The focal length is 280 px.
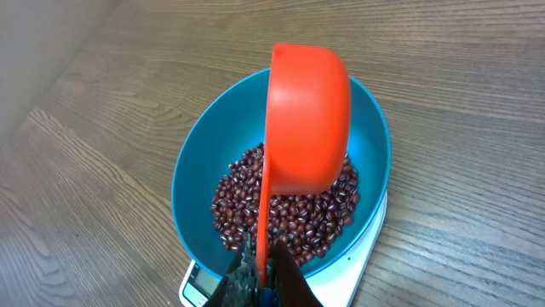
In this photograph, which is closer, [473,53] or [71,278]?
[473,53]

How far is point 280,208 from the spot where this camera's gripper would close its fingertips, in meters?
0.127

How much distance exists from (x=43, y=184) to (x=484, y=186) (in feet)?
2.194

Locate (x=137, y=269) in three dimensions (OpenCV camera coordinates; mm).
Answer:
(-161, 142, 333)

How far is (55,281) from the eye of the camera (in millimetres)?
384

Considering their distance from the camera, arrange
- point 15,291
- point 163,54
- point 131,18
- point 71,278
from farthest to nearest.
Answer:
point 131,18 → point 163,54 → point 15,291 → point 71,278

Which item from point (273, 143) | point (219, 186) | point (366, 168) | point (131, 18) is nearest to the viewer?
point (273, 143)

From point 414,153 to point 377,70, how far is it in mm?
111

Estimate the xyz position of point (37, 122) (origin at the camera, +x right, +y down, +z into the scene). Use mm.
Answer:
(-556, -71, 655)

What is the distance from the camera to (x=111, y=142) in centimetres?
47.8

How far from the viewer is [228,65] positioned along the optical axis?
1.429 feet

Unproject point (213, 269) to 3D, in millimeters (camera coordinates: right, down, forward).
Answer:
(-37, 76, 177)

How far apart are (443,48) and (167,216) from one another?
0.372 meters

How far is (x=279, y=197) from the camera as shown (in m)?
0.227

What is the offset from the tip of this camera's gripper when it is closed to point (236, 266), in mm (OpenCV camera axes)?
(-9, -5, -23)

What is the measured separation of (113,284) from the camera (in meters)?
0.338

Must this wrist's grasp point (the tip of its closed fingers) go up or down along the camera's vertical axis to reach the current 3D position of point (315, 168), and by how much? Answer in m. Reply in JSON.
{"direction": "up", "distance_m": 0.029}

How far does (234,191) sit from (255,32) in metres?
0.301

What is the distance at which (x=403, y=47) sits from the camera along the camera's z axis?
31.2 centimetres

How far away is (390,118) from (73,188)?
0.503 metres

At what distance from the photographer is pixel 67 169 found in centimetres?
50.2

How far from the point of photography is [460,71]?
0.890 feet

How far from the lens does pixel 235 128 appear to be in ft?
0.862

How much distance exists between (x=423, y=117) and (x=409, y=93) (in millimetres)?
32

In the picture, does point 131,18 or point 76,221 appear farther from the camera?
point 131,18

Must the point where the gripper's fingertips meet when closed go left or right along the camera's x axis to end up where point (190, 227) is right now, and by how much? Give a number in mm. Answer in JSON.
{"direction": "left", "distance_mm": 60}

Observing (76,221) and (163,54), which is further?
(163,54)
